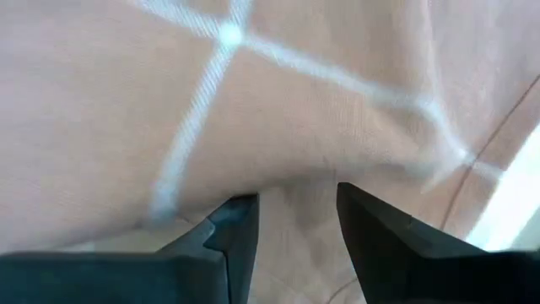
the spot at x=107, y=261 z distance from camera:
1.4 inches
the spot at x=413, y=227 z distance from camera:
2.8 inches
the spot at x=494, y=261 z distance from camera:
1.6 inches
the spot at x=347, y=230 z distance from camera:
3.7 inches
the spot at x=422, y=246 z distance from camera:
2.4 inches
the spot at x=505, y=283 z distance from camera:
1.6 inches
